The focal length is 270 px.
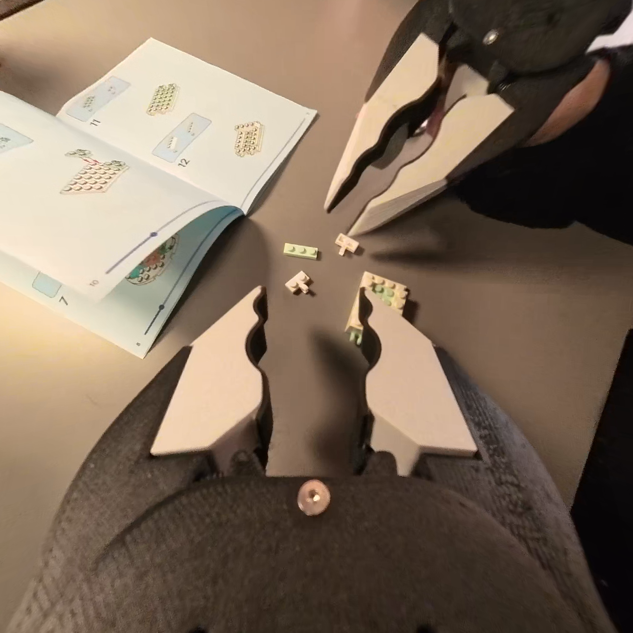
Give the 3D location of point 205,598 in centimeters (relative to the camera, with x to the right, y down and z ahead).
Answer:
(-1.6, 4.1, 3.9)

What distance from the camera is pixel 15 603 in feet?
0.413

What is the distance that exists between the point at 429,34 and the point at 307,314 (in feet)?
0.556

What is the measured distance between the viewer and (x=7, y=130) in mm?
146

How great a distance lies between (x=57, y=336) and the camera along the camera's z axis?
16.3cm

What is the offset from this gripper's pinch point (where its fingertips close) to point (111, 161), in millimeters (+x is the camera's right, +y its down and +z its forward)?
(-122, -77, 5)

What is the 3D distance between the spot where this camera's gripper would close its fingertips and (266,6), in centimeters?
33.8

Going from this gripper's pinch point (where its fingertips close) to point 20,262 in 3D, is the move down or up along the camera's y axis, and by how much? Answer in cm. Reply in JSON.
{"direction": "up", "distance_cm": 1.9}

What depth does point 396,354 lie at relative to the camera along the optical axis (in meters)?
0.090

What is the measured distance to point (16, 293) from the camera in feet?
0.549

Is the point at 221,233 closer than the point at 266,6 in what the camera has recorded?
Yes

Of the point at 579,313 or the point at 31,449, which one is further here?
the point at 579,313

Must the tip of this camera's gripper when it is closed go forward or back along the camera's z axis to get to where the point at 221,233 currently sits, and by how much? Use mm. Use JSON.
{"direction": "forward", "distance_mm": 43}

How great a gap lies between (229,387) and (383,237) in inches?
6.83

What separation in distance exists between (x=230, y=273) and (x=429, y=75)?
16.4 centimetres

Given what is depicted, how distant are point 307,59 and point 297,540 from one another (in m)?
0.361

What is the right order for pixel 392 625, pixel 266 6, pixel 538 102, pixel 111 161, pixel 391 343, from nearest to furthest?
pixel 392 625, pixel 391 343, pixel 538 102, pixel 111 161, pixel 266 6

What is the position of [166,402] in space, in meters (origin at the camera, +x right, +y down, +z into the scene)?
(-0.041, 0.024, 0.073)

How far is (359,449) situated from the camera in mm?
160

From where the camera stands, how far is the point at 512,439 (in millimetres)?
64

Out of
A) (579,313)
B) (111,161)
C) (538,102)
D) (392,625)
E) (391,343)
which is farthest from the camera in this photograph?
(579,313)

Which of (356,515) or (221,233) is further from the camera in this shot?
(221,233)

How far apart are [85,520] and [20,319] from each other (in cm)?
18.3

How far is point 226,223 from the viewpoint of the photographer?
0.603 ft

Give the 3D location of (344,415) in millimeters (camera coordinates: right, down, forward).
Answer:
(17, 62, 166)

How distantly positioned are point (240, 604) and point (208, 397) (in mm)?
45

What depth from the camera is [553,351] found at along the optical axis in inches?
7.57
